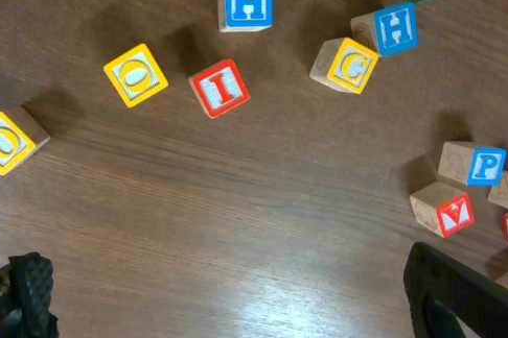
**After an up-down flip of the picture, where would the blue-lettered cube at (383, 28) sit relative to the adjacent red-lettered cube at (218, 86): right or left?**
Right

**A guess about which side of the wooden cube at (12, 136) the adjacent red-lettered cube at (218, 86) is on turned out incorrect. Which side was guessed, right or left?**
Left

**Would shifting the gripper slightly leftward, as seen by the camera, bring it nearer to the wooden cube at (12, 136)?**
Yes

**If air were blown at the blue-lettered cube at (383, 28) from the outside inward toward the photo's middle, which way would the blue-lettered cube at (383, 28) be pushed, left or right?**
Left

